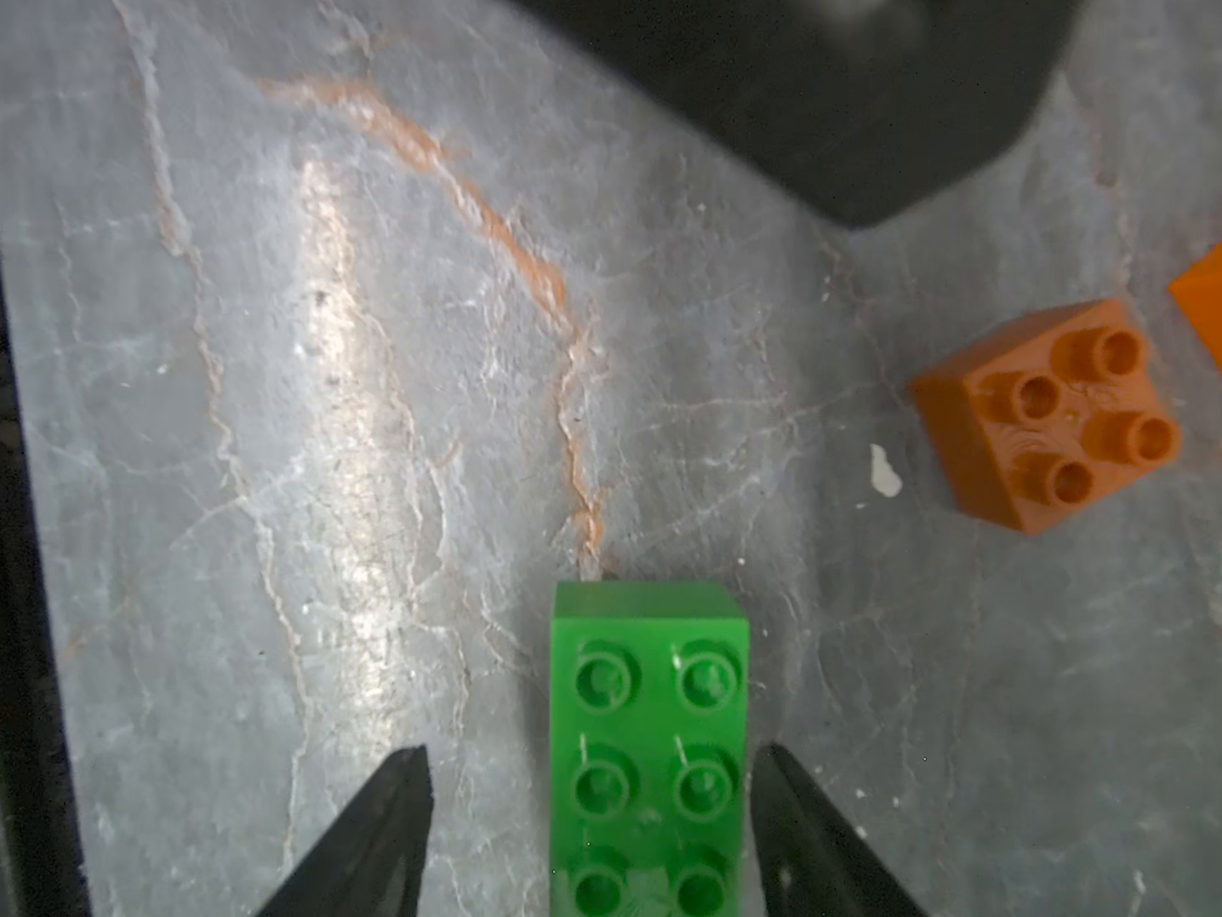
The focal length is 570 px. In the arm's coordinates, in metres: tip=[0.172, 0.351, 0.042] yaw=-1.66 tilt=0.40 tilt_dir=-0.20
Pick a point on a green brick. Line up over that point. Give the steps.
Green brick: pixel (648, 694)
Spot straight below the gripper: (591, 776)
Offset right in the image ≈ 0.009 m
Offset up in the image ≈ 0.015 m
Image right, in the arm's axes = (cos(yaw), sin(yaw)) = (cos(-1.66), sin(-1.66)) = (-0.089, -0.996)
Image up, in the arm's axes = (-sin(yaw), cos(yaw)) = (0.996, -0.089)
Move = offset right × image right + offset up × image up = 0.009 × (-0.089, -0.996) + 0.015 × (0.996, -0.089) = (0.014, -0.010) m
Target = tip + move = (0.172, 0.351) + (0.014, -0.010) = (0.186, 0.341) m
Length of the move = √(0.014² + (-0.010)²) = 0.017 m
Lined up before moving (within 0.02 m)? 0.017 < 0.02, so yes
